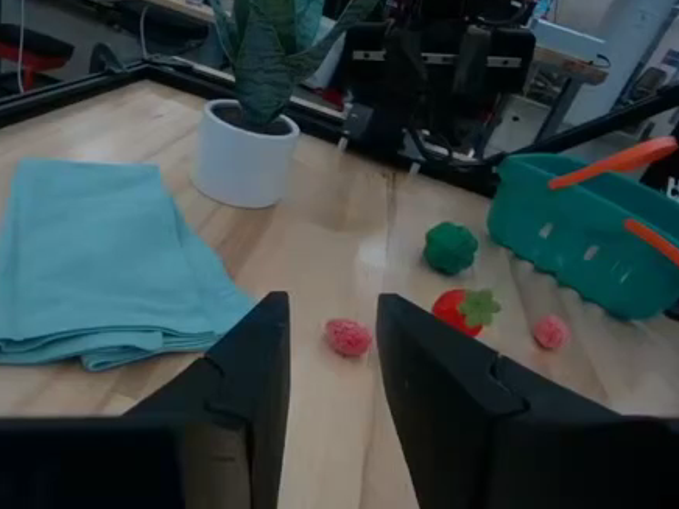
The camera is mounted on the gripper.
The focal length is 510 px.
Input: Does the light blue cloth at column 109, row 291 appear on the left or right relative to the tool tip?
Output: Left
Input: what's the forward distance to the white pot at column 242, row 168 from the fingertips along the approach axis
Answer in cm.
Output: 35.8 cm
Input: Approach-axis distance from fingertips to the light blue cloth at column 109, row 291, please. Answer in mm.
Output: 181 mm
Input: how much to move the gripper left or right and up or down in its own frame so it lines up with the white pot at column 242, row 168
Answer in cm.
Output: Left: 5.4 cm and down: 4.6 cm
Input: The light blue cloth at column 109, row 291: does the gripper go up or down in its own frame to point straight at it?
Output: Down
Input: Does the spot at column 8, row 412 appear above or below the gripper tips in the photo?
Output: Below
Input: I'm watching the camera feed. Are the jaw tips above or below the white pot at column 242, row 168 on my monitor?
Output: Below
